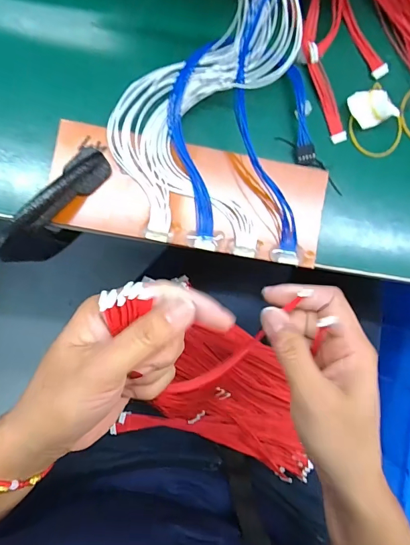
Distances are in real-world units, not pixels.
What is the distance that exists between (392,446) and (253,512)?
1.380 ft

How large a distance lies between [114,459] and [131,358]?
0.21 meters

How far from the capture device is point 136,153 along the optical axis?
0.27 meters

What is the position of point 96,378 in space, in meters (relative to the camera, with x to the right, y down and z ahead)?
(-0.060, 0.059, 0.213)

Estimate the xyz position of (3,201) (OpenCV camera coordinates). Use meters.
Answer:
(-0.143, -0.050, 0.271)

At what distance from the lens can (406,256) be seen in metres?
0.30

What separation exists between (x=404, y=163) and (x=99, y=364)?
267mm

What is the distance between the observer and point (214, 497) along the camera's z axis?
35.1 cm

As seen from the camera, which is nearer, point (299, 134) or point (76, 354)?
point (76, 354)

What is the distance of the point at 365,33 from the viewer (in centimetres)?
29.8

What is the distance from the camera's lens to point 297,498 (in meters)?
0.41

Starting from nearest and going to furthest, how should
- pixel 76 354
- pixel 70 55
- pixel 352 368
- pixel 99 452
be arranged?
1. pixel 76 354
2. pixel 352 368
3. pixel 70 55
4. pixel 99 452

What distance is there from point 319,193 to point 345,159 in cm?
3.8

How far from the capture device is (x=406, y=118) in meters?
0.30

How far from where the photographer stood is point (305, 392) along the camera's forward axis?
9.63 inches

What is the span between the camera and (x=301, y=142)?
0.28 meters

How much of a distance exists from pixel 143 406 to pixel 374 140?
1.031 feet

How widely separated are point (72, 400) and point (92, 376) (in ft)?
0.05

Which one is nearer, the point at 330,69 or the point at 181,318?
the point at 181,318

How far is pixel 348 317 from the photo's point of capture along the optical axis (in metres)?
0.26

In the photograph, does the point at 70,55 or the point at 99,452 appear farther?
the point at 99,452

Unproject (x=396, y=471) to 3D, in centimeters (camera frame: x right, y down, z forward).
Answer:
(31.5, 32.8, 64.3)

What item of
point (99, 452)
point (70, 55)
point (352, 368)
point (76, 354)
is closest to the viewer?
point (76, 354)
